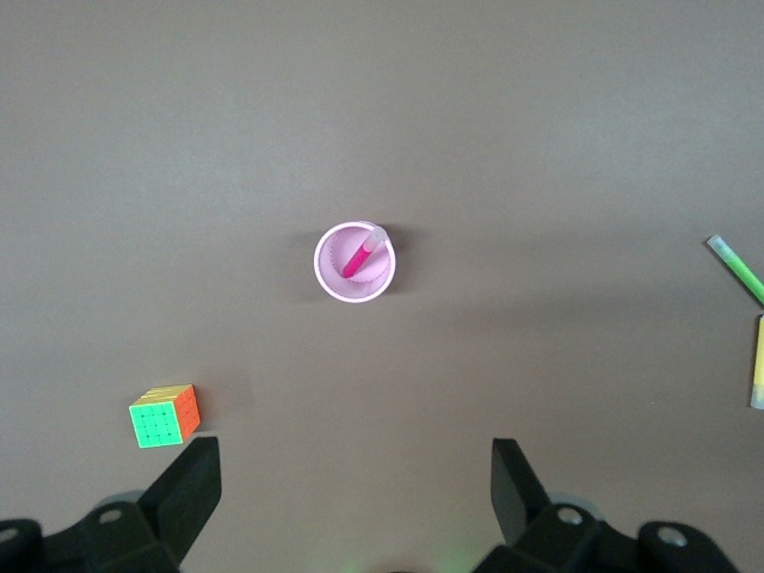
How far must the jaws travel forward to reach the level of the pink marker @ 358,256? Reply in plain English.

I'd say 386 millimetres.

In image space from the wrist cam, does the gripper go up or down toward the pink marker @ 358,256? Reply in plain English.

Up, toward the pink marker @ 358,256.

